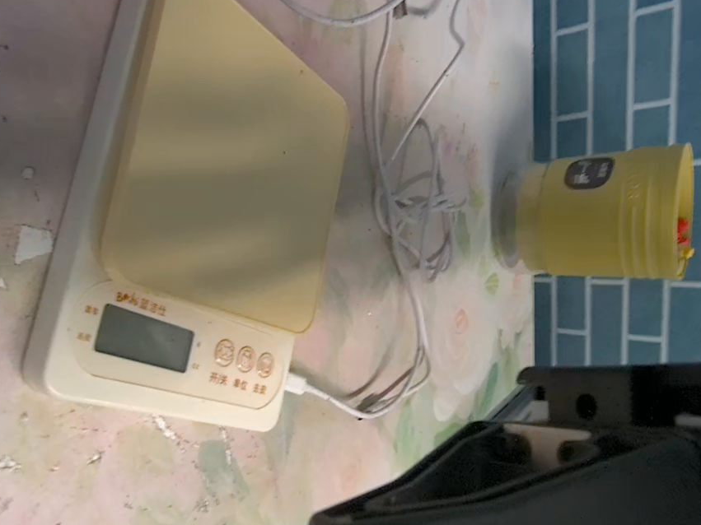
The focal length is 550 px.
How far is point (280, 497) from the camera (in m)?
0.34
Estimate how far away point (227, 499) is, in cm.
30.3
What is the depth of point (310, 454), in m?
0.36
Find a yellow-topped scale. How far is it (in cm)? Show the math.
Position in the image: (211, 153)
Edges: (147, 413), (255, 19)
Apparent size = √((255 − 147)² + (413 − 19)²) = 409 px
Actual size ≈ 17.0 cm
Distance from the camera = focal length × actual size / apparent size = 550 × 17.0 / 409 = 22.9 cm
